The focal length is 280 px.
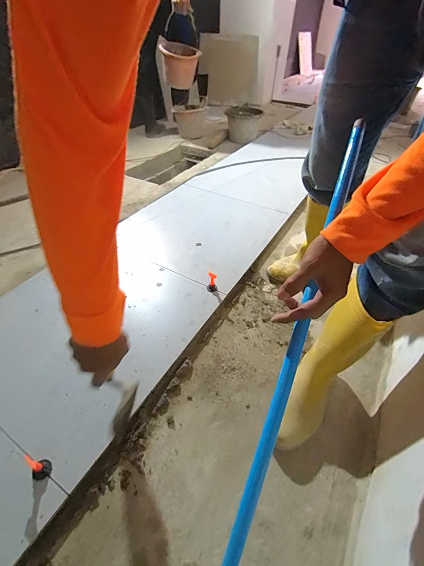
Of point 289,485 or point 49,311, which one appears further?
point 49,311

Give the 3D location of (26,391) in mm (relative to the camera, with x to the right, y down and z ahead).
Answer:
(-440, 257, 655)

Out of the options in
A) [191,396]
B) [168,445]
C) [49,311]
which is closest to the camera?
[168,445]

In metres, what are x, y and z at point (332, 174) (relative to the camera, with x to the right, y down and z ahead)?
(0.274, -0.248, 0.629)

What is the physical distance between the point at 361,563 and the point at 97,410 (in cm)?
53.3

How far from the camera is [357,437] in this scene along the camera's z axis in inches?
23.94

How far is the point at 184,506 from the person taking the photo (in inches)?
20.56

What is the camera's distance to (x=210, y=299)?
86.5 cm

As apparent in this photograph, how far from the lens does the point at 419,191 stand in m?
0.32

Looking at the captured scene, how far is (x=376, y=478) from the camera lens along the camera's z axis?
0.48 meters

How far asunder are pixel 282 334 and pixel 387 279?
1.350 ft

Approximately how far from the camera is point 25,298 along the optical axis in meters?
0.85

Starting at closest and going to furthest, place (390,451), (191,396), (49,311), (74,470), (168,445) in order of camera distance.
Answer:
(390,451) < (74,470) < (168,445) < (191,396) < (49,311)

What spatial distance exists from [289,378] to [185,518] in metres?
0.37

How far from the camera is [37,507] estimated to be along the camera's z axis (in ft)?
1.60

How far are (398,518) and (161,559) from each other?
0.38 meters

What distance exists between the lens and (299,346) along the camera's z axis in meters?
0.38

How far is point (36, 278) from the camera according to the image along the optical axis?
906 mm

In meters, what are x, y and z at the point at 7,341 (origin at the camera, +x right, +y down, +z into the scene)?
(-0.557, 0.160, 0.752)

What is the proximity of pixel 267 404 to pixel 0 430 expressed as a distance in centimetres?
58.7

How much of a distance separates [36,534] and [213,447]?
333mm

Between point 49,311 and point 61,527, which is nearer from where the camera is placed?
point 61,527
